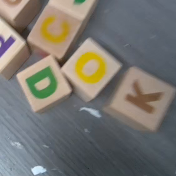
Give me the depth of point (x=106, y=0). (Unit: inches) Tell me briefly. Answer: Roughly 7.3 inches.
How far from point (x=27, y=50) is point (x=170, y=83) (inches)? Tell me briefly. Answer: Approximately 4.3 inches.
What's the depth of point (x=165, y=173) in this frame (inches)? Tell me briefly. Answer: Estimated at 6.8 inches.
How far into the scene is point (x=27, y=50), counting from the camera (inches)? Tell me briefly. Answer: Estimated at 6.1 inches.
Now find how far point (x=135, y=125) is from point (x=165, y=173). (Unit: inches) Tell me briefly. Answer: Somewhere around 1.6 inches.
From the camera, how far is point (x=158, y=157) (inches)? Tell me briefly. Answer: Roughly 6.8 inches.
